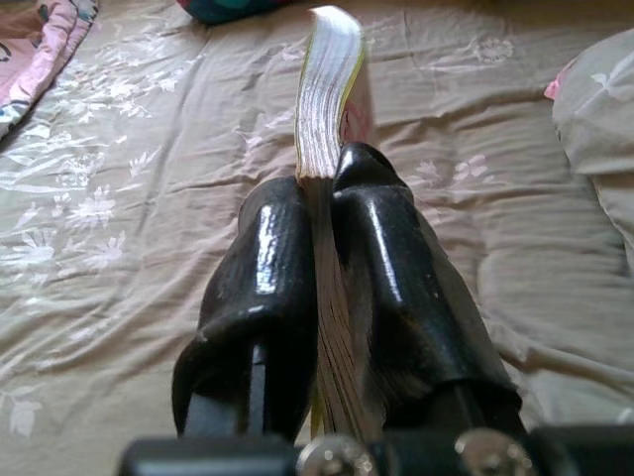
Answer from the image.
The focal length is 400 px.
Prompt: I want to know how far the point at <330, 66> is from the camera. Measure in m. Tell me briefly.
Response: The point at <330, 66> is at a depth of 0.098 m.

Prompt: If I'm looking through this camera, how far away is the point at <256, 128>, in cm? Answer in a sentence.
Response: The camera sees the point at <256, 128> at a depth of 63.8 cm.

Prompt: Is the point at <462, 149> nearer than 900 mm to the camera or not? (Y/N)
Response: Y

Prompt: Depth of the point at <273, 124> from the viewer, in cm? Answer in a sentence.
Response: The distance between the lens and the point at <273, 124> is 63.5 cm.

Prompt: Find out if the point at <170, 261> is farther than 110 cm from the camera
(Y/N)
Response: N

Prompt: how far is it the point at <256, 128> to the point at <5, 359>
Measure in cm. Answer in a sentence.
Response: The vector from the point at <256, 128> to the point at <5, 359> has a length of 45.0 cm.

